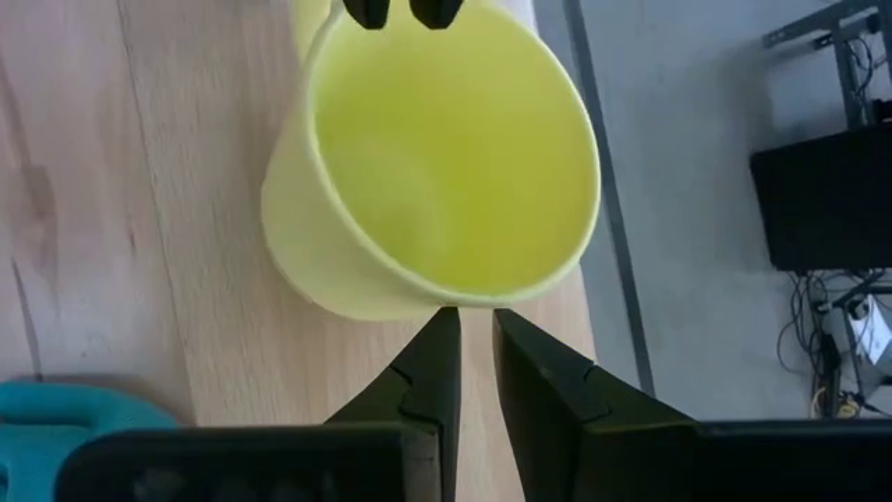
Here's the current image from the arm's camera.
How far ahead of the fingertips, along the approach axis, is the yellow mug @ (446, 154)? 65 millimetres
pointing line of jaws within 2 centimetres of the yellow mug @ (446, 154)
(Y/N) N
